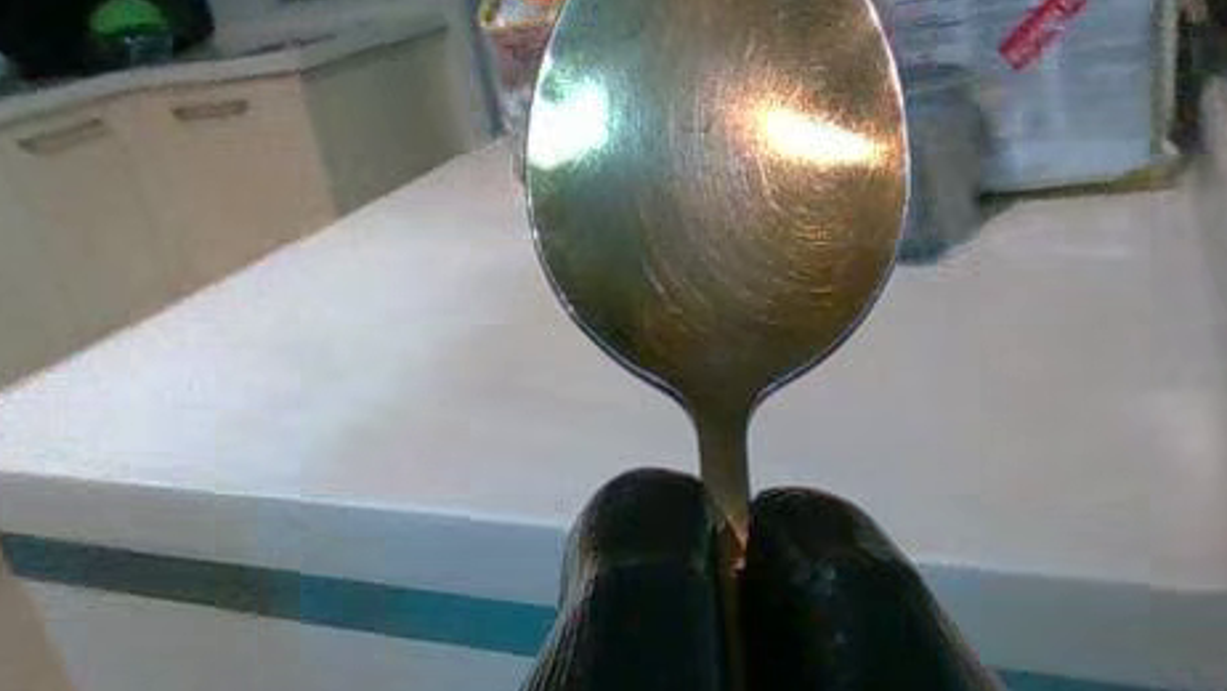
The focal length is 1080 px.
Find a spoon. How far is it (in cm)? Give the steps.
Position in the image: (713, 158)
Edge pixels: (534, 103), (879, 285)
Size in pixels = sqrt((879 - 534)^2 + (285 - 103)^2) = 390 px
Actual size: about 4.2 cm
Distance = focal length * actual size / size in pixels = 1080 * 4.2 / 390 = 11.6 cm
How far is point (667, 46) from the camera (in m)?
0.117
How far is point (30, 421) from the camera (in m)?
0.510
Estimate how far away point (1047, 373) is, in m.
0.387
